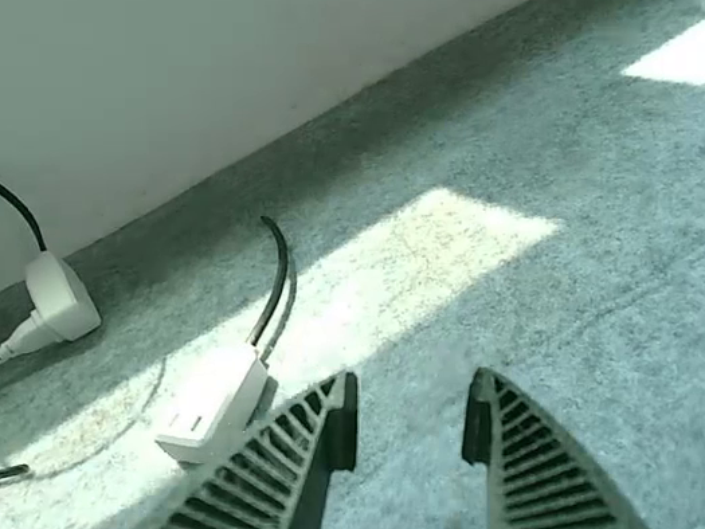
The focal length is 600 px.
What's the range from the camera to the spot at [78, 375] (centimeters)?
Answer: Somewhere near 33.6 centimeters.
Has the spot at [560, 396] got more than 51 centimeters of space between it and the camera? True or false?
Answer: False.
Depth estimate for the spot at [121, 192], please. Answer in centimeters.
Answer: The camera is 44.0 centimeters from the spot at [121, 192].
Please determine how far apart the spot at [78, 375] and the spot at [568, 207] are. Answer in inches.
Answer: roughly 10.7 inches
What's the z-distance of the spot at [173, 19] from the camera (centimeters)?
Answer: I'd estimate 40.3 centimeters.
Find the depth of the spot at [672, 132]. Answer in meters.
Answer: It's about 0.307 meters away.
